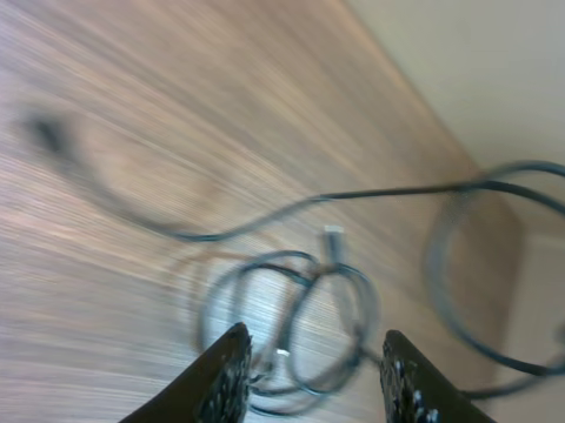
Tell me the distance between the camera and the surface at <143, 291>. About 338 mm
So how far away from us is the surface at <372, 228> in this picture? About 520 mm
I'm checking: the surface at <328, 37> further than 300 mm from the camera? Yes
